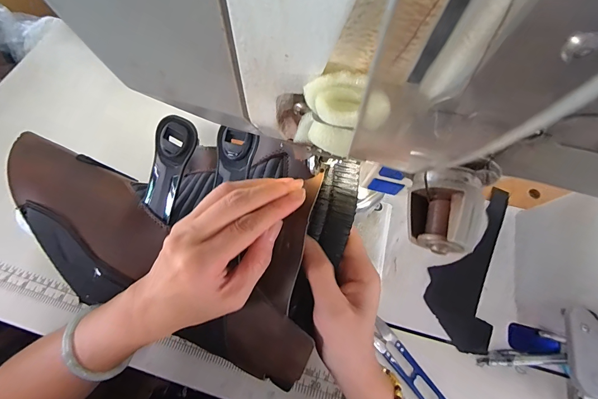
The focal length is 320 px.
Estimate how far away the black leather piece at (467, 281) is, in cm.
39.5
